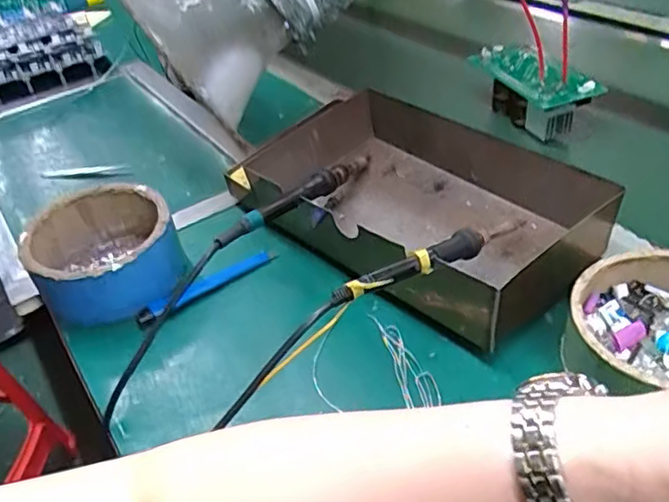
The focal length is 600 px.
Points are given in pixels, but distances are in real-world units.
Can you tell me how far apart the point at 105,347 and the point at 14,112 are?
0.573m

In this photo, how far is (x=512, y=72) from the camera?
27.05 inches

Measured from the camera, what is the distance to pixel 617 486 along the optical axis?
0.592ft

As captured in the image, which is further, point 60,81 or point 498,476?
point 60,81

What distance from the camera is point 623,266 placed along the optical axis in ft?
1.397

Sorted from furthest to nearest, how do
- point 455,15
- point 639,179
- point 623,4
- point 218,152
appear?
point 455,15 → point 623,4 → point 218,152 → point 639,179

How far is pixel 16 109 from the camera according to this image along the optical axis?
89.2cm

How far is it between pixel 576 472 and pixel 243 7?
1.914ft

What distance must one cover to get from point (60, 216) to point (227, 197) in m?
0.159

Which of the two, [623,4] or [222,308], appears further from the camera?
[623,4]

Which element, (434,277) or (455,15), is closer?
(434,277)

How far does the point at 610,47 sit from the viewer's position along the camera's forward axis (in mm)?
831

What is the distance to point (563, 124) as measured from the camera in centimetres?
63.7

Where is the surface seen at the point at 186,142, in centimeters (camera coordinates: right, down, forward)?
(-18.4, -13.4, 74.7)

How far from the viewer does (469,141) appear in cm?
52.4

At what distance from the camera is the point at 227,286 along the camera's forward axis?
0.522m

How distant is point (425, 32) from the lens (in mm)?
1138

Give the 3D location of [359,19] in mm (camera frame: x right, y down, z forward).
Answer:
(42, -395, 1026)

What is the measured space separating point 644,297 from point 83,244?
19.03 inches

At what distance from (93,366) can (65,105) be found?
557 millimetres

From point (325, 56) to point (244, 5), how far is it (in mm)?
437

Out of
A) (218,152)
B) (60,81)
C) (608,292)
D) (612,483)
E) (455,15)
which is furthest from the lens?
(455,15)

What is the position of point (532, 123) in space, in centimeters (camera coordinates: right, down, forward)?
(20.9, -13.5, 63.5)
